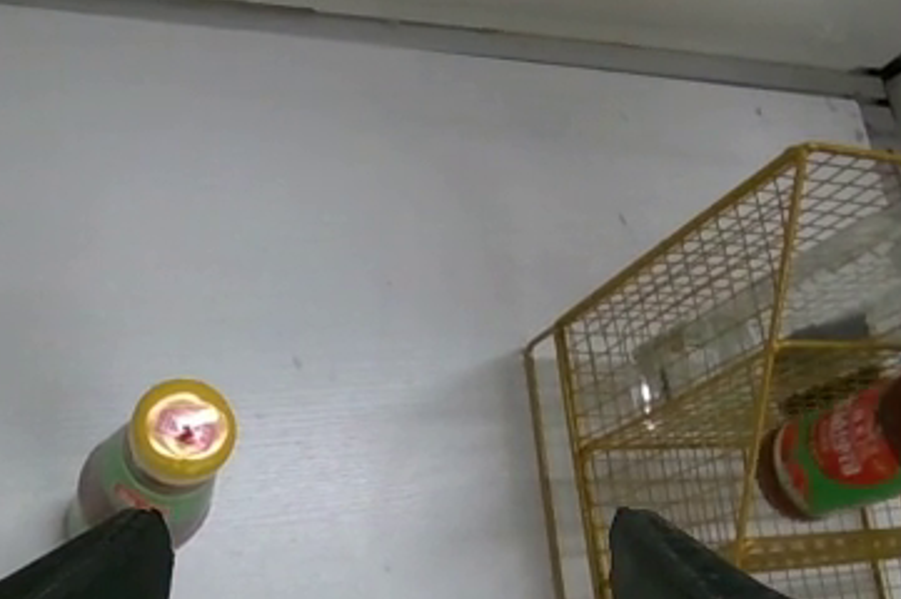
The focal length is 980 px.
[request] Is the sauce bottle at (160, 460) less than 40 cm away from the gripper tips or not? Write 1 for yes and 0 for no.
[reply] 1
